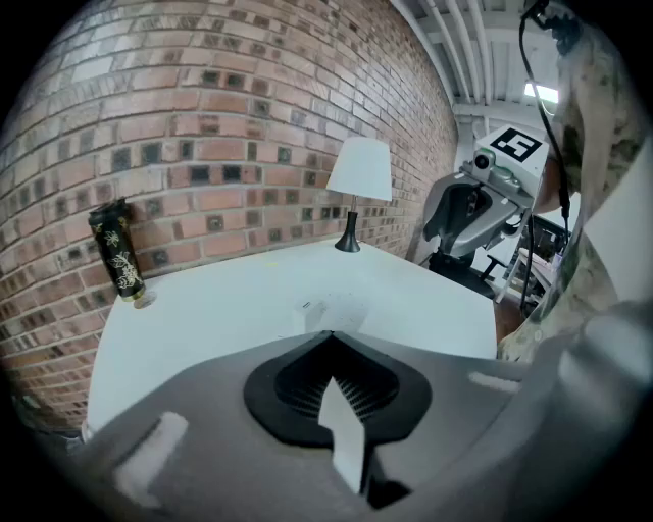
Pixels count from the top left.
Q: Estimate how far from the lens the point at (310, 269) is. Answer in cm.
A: 39.4 cm
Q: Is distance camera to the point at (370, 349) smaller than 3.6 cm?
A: No
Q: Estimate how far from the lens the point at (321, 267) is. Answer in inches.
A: 16.1 in
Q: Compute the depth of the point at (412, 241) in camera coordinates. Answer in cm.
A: 144.2 cm
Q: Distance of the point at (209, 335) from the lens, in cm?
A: 18.1 cm
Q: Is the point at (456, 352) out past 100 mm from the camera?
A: Yes
